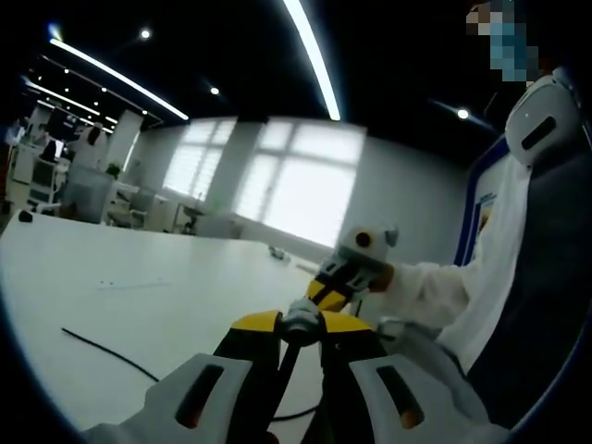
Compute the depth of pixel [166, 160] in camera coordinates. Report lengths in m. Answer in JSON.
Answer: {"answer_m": 3.61}
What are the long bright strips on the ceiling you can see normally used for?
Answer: Lighting the room
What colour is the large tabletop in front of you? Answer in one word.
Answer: White
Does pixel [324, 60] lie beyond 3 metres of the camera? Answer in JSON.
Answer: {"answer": false}
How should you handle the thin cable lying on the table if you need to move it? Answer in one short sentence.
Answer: Grip it gently and move it slowly, without yanking or sharply bending it.
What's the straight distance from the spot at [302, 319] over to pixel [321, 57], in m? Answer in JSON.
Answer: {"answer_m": 1.92}
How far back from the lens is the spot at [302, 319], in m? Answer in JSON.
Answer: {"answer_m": 0.09}
